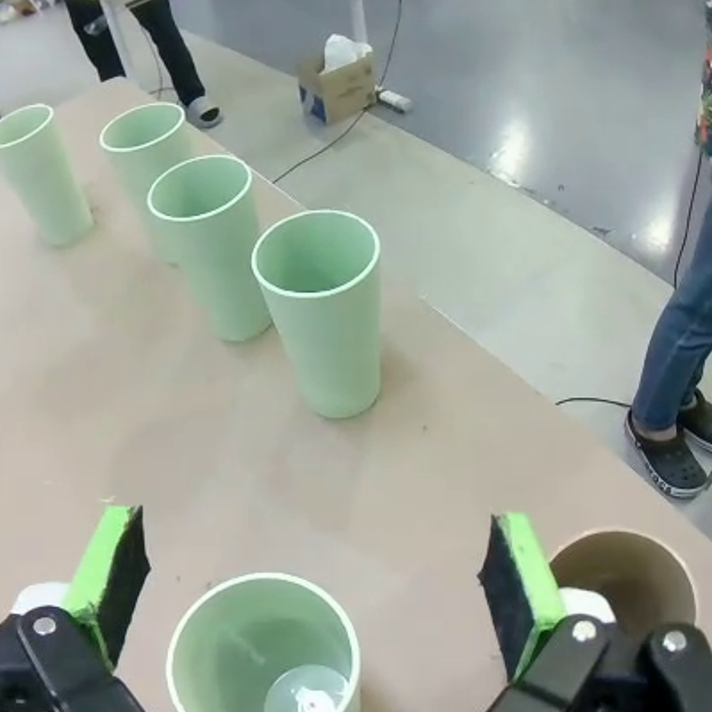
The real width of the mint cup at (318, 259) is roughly 2.9 in.
